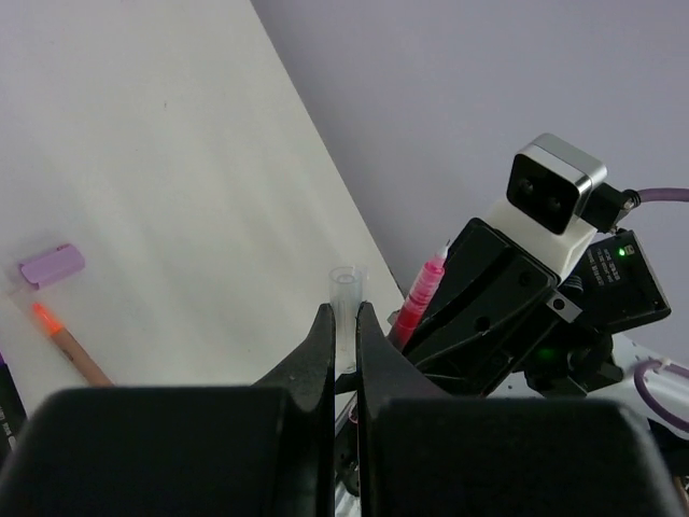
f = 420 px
Wider than 10 mm? I mean the purple cap @ (54, 266). Return JSON. Answer: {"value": true}
